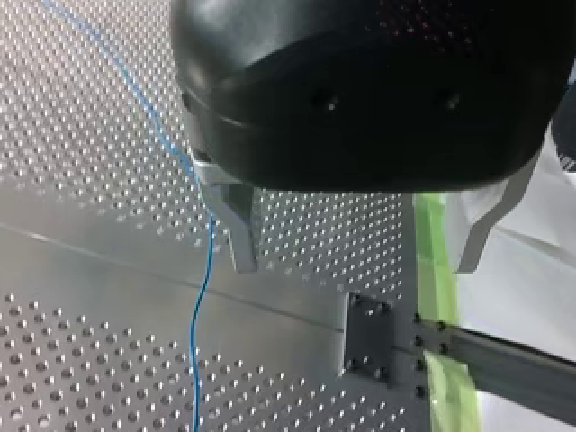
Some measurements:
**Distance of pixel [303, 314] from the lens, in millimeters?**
around 553 millimeters

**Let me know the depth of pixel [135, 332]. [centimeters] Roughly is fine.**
around 48 centimeters

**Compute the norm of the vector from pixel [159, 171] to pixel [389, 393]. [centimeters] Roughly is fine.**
around 35 centimeters

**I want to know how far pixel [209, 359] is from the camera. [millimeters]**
around 486 millimeters

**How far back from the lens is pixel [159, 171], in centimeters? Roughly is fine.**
around 63 centimeters

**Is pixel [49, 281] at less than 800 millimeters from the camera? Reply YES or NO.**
YES

